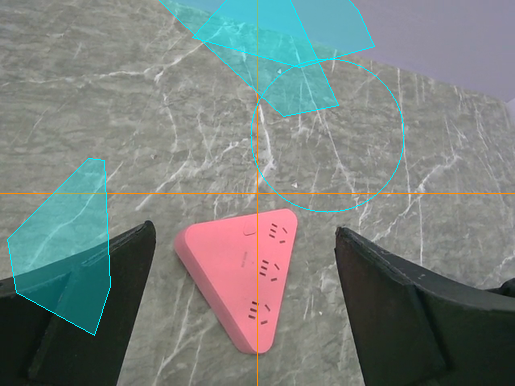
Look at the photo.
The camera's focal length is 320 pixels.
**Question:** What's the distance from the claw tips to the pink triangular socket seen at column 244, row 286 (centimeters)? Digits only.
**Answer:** 16.0

